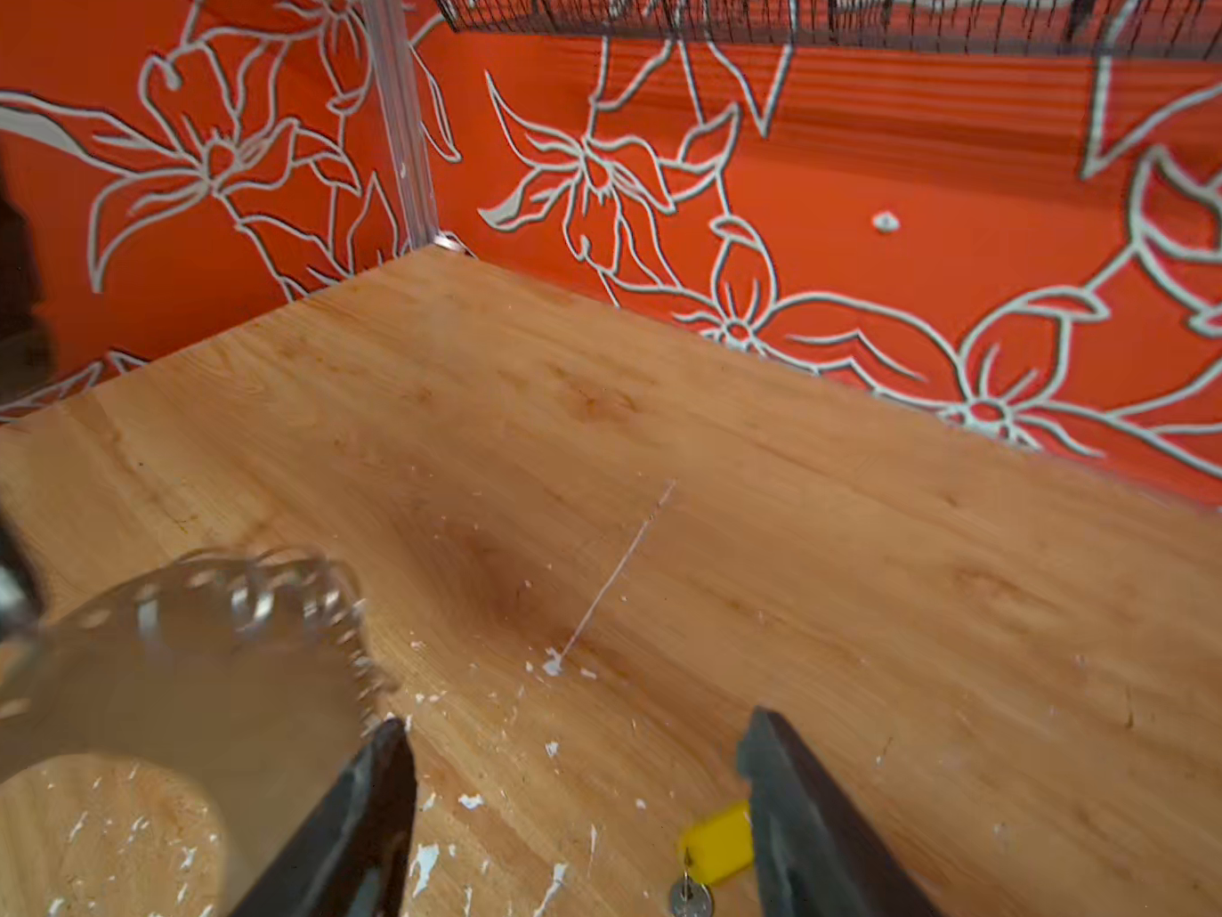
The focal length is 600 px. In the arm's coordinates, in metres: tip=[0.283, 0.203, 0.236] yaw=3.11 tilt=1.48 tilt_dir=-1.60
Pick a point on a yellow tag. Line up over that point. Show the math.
Yellow tag: at (716, 848)
Where the gripper would land: below the image
Offset right in the image ≈ 0.055 m
Offset up in the image ≈ 0.076 m
Image right, in the arm's axes = (cos(yaw), sin(yaw)) = (cos(3.11), sin(3.11)) = (-1.000, 0.032)
Image up, in the arm's axes = (-sin(yaw), cos(yaw)) = (-0.032, -1.000)
Move = offset right × image right + offset up × image up = 0.055 × (-1.000, 0.032) + 0.076 × (-0.032, -1.000) = (-0.057, -0.074) m
Target = tip + move = (0.283, 0.203) + (-0.057, -0.074) = (0.226, 0.129) m
Distance to move = √((-0.057)² + (-0.074)²) = 0.093 m
Lined up before the move (within 0.02 m)? 0.093 ≥ 0.02, so no
